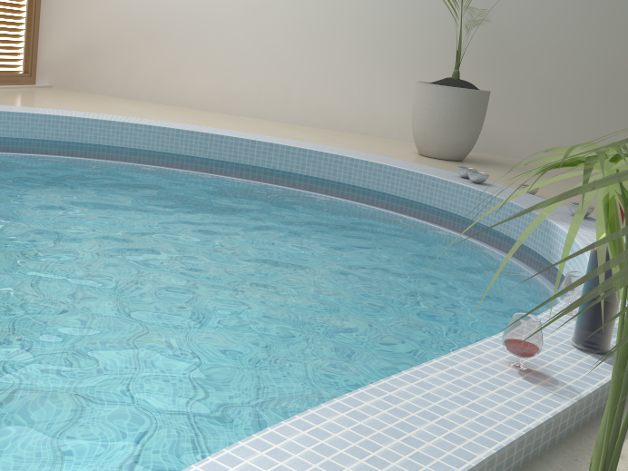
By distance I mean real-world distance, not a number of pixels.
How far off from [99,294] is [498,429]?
6.40ft

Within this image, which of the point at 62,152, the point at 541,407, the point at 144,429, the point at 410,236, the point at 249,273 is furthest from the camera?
the point at 62,152

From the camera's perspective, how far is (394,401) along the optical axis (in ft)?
6.05

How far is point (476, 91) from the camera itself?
274 inches

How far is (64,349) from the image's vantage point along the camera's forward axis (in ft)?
8.76

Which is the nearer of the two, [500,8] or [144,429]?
[144,429]

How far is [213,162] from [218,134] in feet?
0.87

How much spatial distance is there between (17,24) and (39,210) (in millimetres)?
5543

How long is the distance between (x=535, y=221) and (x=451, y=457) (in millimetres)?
624

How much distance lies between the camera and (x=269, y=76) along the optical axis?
8.54 meters

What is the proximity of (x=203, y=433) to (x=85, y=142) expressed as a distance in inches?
174

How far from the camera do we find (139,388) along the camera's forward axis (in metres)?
2.47

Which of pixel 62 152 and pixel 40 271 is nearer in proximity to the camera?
pixel 40 271

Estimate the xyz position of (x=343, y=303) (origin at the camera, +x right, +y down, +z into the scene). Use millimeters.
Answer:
(129, 301, 3602)

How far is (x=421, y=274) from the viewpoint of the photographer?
14.0 ft

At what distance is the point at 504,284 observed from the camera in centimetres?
431

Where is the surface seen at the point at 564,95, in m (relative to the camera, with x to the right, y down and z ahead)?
(2.41, -1.35, 7.88)

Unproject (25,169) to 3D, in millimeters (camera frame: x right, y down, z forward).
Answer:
(-2042, -468, 5568)

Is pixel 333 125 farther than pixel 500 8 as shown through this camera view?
Yes

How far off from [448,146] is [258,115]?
7.95 ft

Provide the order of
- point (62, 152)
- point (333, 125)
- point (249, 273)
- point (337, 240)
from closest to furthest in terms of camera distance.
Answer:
point (249, 273)
point (337, 240)
point (62, 152)
point (333, 125)

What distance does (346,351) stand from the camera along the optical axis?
9.97 ft

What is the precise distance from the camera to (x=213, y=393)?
2.52 m
